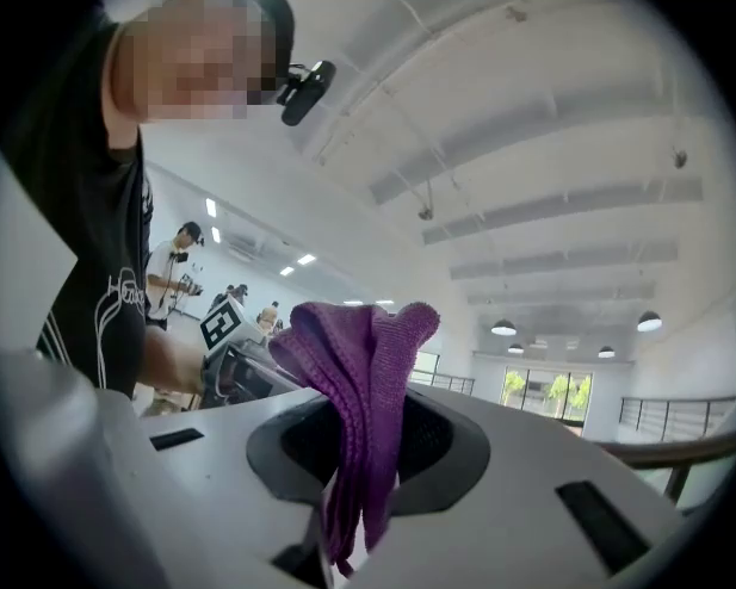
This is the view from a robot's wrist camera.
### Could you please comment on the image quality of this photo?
The photo is bright but somewhat soft, with strong fisheye distortion and dark corners.

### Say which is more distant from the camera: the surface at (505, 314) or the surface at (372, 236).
the surface at (505, 314)

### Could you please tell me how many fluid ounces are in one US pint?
16 US fluid ounces

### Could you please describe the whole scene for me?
A purple cloth is held up in the middle of the view, above a pale surface with black parts. On the left, a person in a dark top leans in, wearing a device on their head, and other people are visible further back. The room is large and bright, with a high white ceiling, hanging lamps, railings and windows showing greenery outside.

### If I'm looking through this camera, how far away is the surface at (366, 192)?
9.7 feet

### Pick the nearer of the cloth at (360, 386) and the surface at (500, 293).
the cloth at (360, 386)

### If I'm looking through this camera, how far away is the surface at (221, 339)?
0.6 feet

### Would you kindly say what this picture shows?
It shows a wide-angle view of a purple cloth being held up in a large white room, with a person close by on the left and others in the background.

